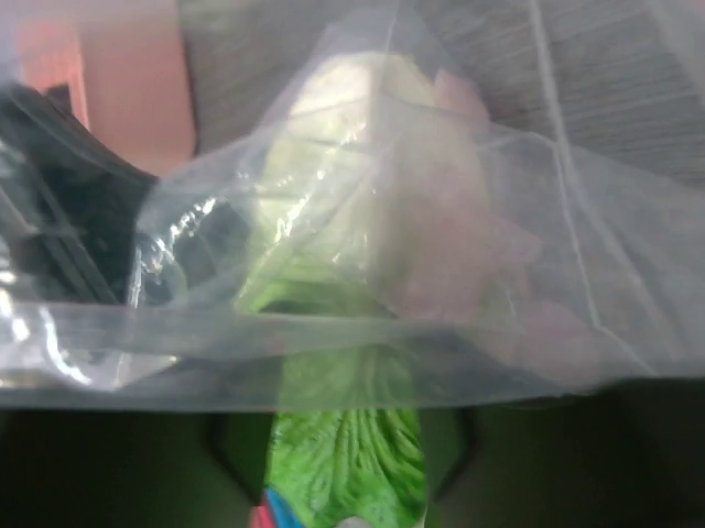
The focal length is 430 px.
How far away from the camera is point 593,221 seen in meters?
0.14

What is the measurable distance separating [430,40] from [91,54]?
24.8 cm

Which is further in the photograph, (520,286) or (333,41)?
(333,41)

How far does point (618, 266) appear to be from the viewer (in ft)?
0.46

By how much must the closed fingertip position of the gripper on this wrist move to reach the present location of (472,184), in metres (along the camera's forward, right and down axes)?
(0.016, 0.048, -0.048)

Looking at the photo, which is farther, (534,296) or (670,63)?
(534,296)

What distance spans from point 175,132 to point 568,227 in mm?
303

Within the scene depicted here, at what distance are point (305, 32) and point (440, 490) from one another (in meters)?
0.24

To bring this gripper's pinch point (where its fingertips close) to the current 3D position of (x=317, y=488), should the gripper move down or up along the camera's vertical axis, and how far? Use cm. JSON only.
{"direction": "down", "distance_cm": 7.6}

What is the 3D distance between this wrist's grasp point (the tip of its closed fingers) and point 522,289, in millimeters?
67

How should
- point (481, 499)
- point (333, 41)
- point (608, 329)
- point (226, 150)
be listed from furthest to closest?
1. point (226, 150)
2. point (333, 41)
3. point (608, 329)
4. point (481, 499)

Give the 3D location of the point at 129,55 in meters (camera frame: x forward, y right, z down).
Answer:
(0.315, -0.166, -0.154)

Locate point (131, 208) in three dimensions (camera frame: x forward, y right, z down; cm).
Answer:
(16.1, -8.4, -2.1)

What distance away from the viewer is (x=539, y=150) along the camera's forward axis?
154 mm

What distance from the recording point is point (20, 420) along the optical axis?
0.04 metres

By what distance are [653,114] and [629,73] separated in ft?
0.05

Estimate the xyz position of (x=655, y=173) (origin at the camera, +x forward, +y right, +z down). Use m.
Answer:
(0.129, 0.091, -0.027)

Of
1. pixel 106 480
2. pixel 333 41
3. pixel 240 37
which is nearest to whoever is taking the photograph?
pixel 106 480

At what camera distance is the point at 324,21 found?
0.23m

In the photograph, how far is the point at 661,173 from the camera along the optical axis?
0.13m

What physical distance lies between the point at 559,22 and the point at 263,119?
0.622 feet

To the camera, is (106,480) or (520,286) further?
(520,286)

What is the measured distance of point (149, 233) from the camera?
163 mm

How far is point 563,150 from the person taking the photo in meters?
0.15

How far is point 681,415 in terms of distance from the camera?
0.03 metres

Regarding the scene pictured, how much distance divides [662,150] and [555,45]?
0.05 metres

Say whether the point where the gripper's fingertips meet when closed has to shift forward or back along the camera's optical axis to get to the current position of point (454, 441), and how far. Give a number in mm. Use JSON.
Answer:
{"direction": "back", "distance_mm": 65}
